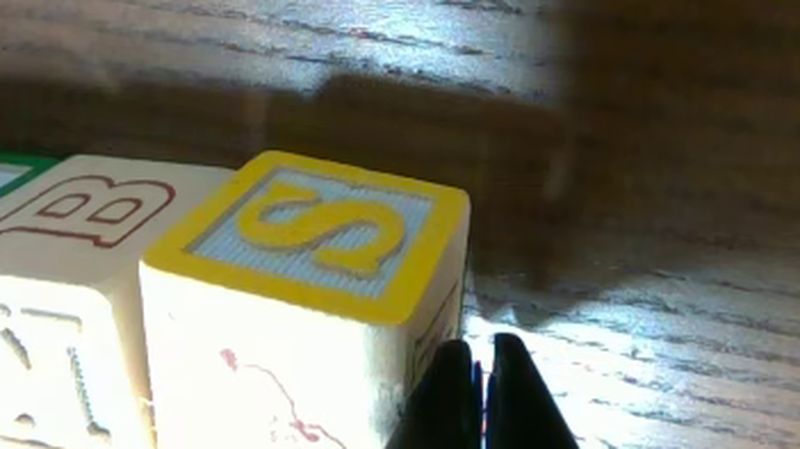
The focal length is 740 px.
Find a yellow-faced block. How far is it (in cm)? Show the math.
Position in the image: (301, 279)
Endpoints: (145, 304), (424, 364)
Span in pixels = sqrt((424 - 145)^2 + (364 - 304)^2) = 285 px
Physical span: about 3.0 cm
Depth = focal length * physical span / span in pixels = 740 * 3.0 / 285 = 7.8 cm
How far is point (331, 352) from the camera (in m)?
0.07
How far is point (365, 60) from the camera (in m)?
0.09
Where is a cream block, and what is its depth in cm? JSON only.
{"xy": [28, 272], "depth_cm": 8.1}
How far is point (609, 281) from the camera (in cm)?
9.8
